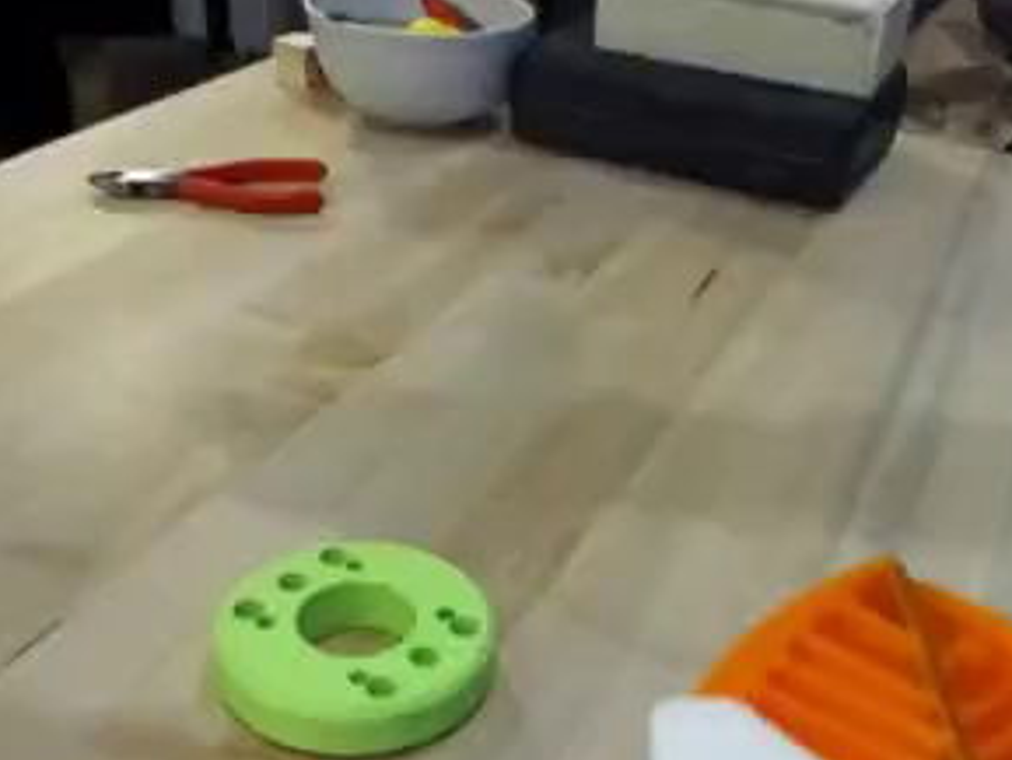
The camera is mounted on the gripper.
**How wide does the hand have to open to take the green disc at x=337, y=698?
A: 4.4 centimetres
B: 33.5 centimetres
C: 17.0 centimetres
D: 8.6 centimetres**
D: 8.6 centimetres

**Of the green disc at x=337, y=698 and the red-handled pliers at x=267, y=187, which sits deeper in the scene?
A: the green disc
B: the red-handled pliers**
B: the red-handled pliers

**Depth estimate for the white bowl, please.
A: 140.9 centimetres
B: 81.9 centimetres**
B: 81.9 centimetres

